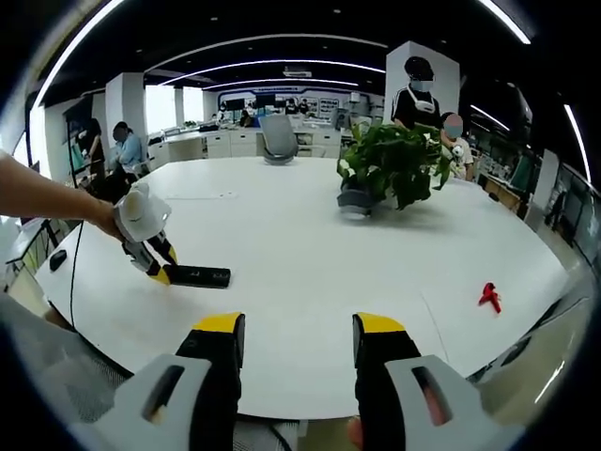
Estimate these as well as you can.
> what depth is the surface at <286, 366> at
21.0 cm
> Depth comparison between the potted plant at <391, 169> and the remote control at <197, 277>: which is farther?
the potted plant
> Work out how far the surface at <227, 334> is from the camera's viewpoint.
8.2 cm
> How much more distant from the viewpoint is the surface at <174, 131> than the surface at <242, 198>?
298.8 cm
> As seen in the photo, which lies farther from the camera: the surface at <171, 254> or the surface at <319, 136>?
the surface at <319, 136>
